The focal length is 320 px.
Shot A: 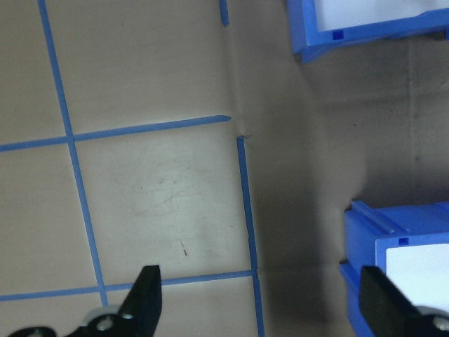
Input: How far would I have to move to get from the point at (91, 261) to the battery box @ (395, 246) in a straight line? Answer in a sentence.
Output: Taking depth into account, the point at (91, 261) and the battery box @ (395, 246) are 42.4 cm apart.
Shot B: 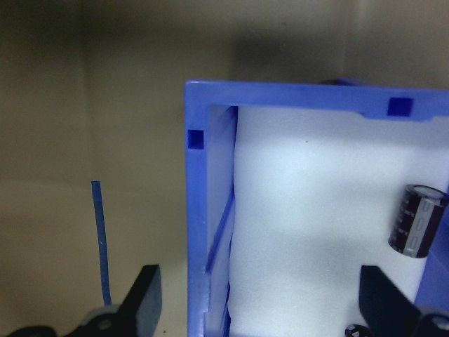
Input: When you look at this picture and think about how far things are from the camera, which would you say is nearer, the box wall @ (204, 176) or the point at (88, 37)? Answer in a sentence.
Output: Of the box wall @ (204, 176) and the point at (88, 37), the camera is closer to the box wall @ (204, 176).
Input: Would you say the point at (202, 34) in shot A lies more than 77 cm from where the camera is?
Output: no
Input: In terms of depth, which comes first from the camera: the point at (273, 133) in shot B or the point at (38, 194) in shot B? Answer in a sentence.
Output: Comparing the point at (273, 133) in shot B and the point at (38, 194) in shot B, the smaller distance from the camera belongs to the point at (273, 133) in shot B.
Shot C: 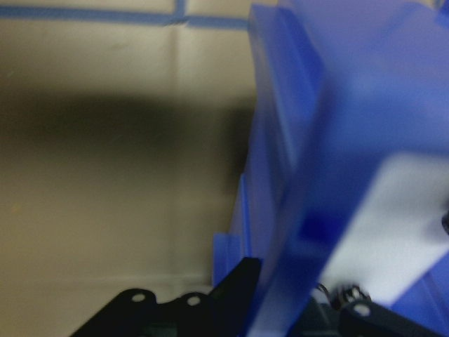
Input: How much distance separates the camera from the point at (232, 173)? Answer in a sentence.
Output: The camera's distance to the point at (232, 173) comes out to 32.1 cm.
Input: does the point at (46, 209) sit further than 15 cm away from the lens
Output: yes
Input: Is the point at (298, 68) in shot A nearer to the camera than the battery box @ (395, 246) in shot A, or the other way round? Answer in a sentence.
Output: In the depth comparison of the battery box @ (395, 246) in shot A and the point at (298, 68) in shot A, the closer one is the battery box @ (395, 246) in shot A.
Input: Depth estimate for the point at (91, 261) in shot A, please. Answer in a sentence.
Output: The distance from the camera to the point at (91, 261) in shot A is 50.3 cm.
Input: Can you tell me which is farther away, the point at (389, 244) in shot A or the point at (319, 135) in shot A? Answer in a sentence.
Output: From the camera's viewpoint, the farther of the point at (389, 244) in shot A and the point at (319, 135) in shot A is the point at (319, 135) in shot A.
